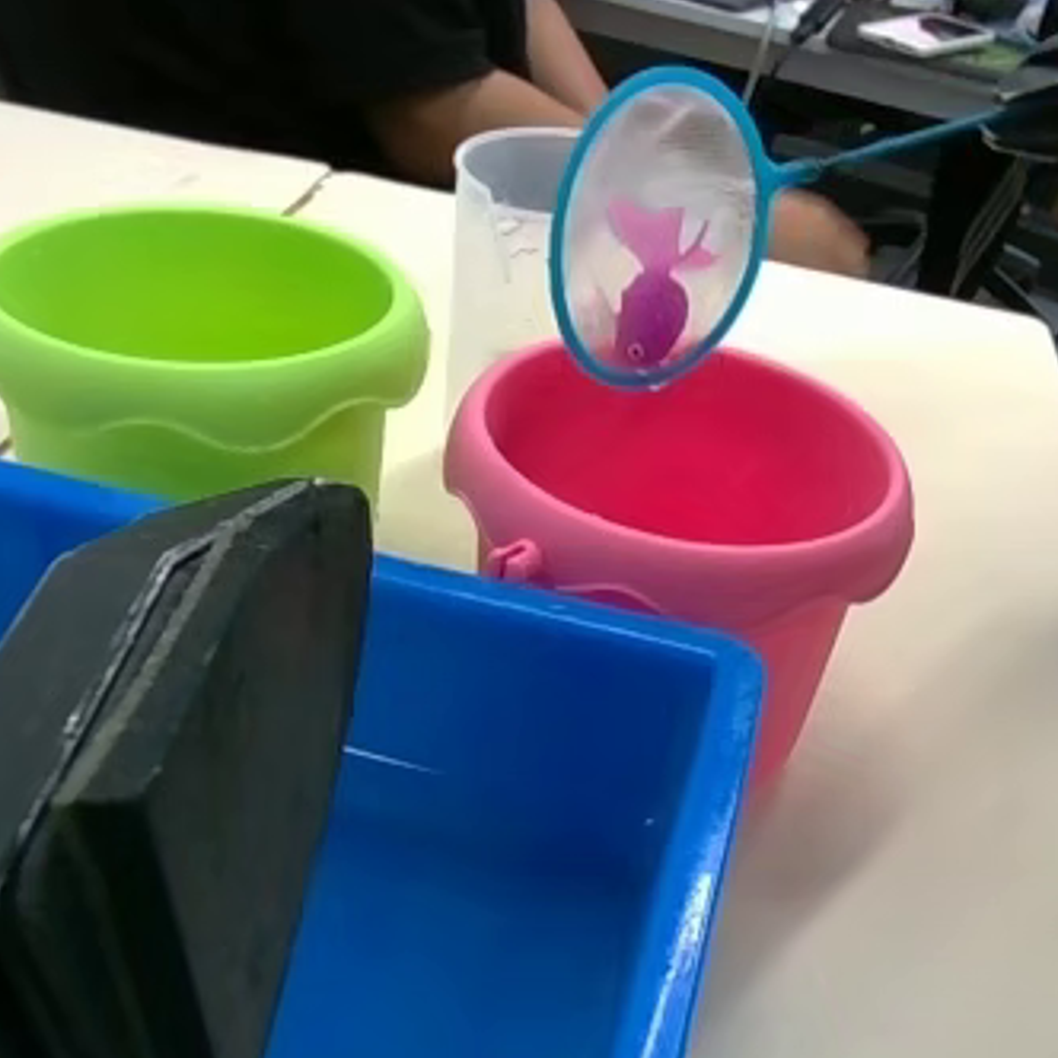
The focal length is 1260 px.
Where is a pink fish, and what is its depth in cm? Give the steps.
Location: (658, 301)
Endpoints: (659, 212), (669, 352)
Apparent size = sqrt((669 - 659)**2 + (352 - 212)**2) = 140 px
Actual size ~ 3.3 cm
Depth = focal length * actual size / apparent size = 1260 * 3.3 / 140 = 29.7 cm
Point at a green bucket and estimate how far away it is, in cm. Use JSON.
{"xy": [176, 396], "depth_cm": 28.5}
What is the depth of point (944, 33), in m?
1.198
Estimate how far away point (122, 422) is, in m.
0.284
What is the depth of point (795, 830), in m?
0.333
